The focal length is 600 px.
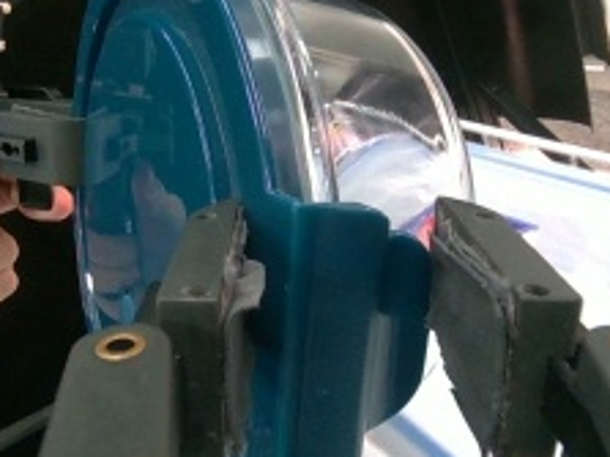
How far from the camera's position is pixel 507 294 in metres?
0.073

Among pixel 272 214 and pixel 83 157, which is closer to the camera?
pixel 272 214

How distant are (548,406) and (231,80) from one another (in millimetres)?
68

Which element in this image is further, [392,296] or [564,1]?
[564,1]

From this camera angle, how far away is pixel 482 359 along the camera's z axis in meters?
0.079

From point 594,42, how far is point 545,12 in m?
0.506

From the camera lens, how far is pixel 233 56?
0.098m

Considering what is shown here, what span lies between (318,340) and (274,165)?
0.028m

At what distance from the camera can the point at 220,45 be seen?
4.04 inches

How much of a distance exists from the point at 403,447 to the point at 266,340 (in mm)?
102

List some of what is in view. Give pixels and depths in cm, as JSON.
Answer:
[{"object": "clip", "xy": [332, 324], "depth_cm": 9.1}]

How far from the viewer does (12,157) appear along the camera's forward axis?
0.204 meters

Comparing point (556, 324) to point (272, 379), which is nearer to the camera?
point (556, 324)

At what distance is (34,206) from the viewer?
0.876 feet

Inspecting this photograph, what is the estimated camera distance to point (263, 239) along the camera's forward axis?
0.300 feet

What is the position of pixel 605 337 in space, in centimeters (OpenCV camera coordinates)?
(3.5, 1.3, 7.0)

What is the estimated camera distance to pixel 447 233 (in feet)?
0.312

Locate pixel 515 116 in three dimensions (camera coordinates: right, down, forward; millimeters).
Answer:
(540, -289, 1534)
